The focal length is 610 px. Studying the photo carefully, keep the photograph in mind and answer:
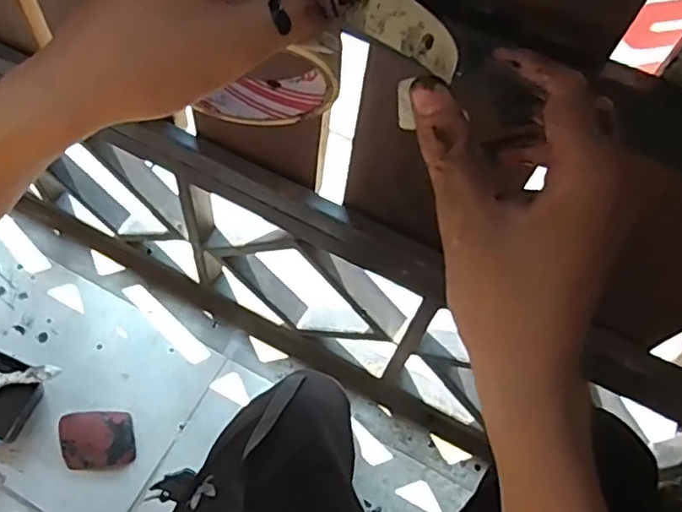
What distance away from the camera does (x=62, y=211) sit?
3.220 feet

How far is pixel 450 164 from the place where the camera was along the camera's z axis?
9.41 inches

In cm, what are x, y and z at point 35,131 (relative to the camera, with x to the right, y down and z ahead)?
(-11.5, -4.7, 22.0)

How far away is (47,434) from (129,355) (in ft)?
0.515

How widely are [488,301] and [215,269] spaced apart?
0.731 meters

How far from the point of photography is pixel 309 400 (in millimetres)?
742

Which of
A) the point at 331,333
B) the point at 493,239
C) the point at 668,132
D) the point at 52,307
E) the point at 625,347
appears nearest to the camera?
the point at 493,239

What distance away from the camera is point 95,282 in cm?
95.7

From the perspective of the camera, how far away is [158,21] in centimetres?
22.4

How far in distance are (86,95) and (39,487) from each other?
76.9 centimetres

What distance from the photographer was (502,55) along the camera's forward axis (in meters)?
0.272

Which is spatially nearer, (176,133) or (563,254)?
(563,254)

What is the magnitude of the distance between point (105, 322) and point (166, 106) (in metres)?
0.769

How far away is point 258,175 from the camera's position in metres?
0.593

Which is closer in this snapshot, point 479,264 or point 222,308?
point 479,264

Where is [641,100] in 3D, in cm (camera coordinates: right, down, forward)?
(16.4, -8.5, 34.4)

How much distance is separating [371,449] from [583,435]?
2.141ft

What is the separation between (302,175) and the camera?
0.570 metres

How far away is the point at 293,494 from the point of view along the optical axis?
597 mm

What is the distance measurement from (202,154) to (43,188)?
49.1cm

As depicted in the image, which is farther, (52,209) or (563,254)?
(52,209)

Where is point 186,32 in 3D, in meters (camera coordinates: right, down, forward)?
(-0.059, -0.086, 0.228)

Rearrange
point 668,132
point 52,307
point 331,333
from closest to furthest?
point 668,132, point 331,333, point 52,307
